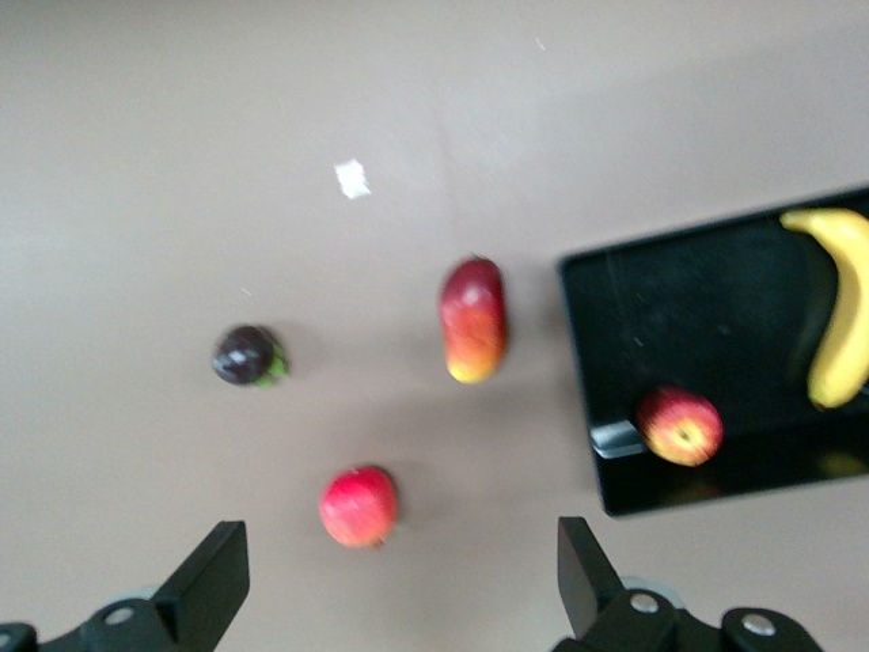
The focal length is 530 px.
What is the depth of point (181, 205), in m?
0.537
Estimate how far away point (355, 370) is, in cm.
55.7
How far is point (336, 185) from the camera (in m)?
0.518
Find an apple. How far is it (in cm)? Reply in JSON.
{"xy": [680, 424], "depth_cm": 47.6}
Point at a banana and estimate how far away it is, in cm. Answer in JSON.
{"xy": [839, 230], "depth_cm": 45.7}
